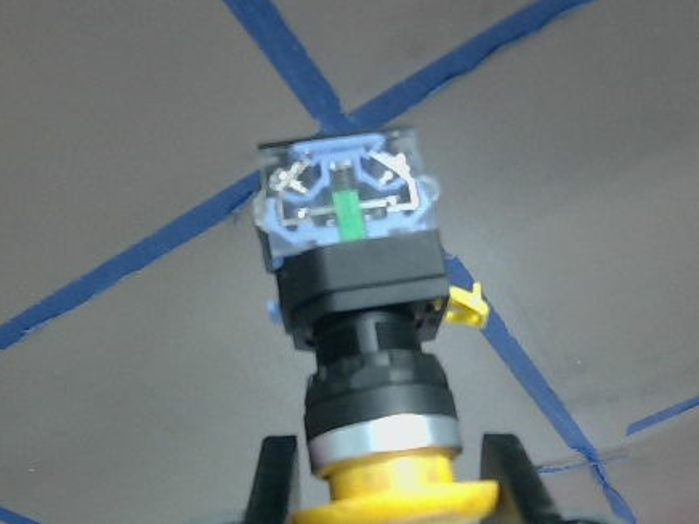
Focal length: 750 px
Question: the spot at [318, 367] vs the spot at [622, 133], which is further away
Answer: The spot at [622, 133].

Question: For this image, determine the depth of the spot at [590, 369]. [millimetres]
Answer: 334 mm.

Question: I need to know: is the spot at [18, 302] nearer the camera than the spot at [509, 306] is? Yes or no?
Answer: Yes.

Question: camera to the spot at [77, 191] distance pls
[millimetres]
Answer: 226 mm.

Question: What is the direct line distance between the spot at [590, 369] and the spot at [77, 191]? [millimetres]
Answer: 229 mm.

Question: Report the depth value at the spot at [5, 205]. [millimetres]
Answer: 225 mm.

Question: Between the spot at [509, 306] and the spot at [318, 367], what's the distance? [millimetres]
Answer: 166 mm.

